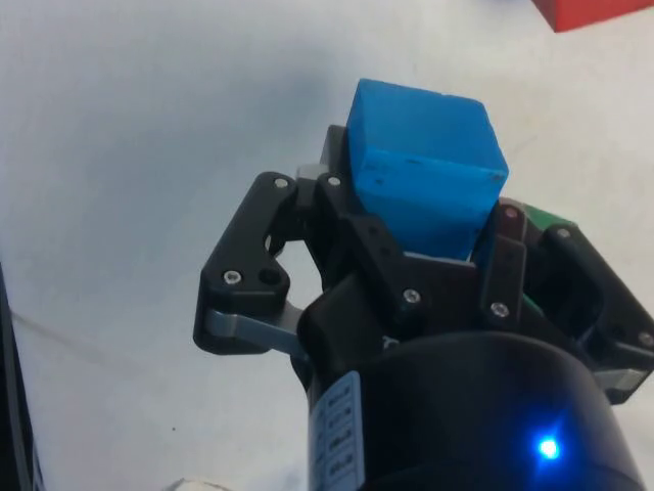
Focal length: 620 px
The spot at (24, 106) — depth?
About 0.344 m.

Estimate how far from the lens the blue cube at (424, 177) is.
About 0.178 m.

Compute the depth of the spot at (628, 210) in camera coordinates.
About 0.391 m.

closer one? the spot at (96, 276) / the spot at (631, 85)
The spot at (631, 85).

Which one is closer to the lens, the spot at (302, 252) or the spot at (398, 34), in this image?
The spot at (398, 34).

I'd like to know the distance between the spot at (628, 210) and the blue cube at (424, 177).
About 0.267 m.

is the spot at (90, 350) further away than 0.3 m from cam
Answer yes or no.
Yes.

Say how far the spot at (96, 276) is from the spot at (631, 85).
About 0.352 m.

